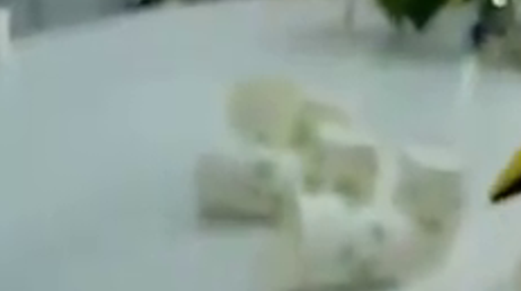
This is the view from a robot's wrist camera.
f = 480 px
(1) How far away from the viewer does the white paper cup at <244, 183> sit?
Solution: Looks like 15.4 inches.
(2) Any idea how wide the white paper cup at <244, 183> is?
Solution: Close to 3.4 inches.
